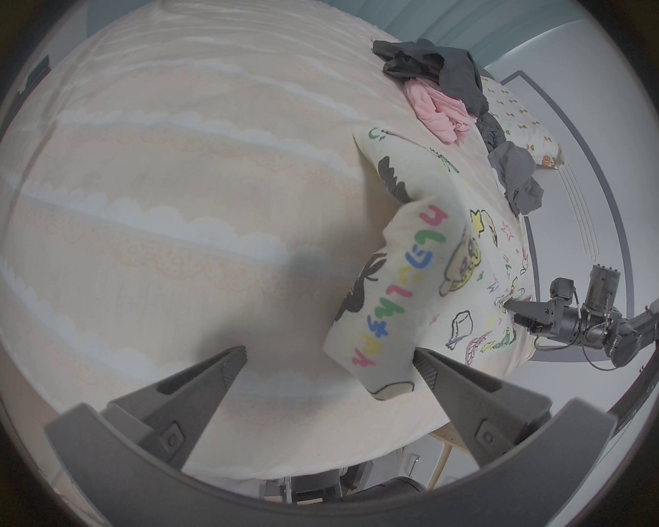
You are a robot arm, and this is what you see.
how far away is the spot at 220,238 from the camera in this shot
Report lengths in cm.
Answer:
8.5cm
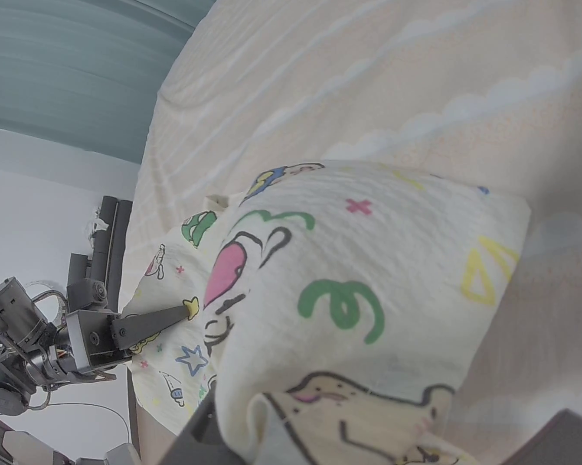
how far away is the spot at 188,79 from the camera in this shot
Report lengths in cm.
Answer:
56.6cm
